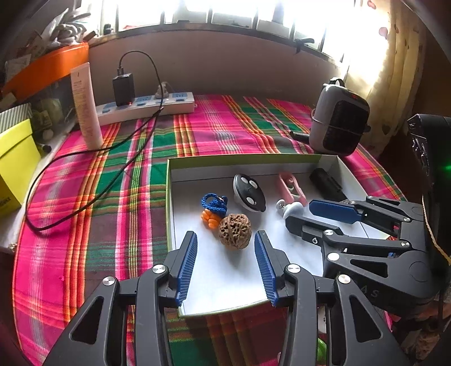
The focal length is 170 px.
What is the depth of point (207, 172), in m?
0.195
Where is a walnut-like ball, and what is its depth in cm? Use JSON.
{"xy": [235, 231], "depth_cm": 13.7}
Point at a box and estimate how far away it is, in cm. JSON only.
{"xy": [226, 280], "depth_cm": 13.2}
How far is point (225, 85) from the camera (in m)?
0.473
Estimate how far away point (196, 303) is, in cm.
11.5
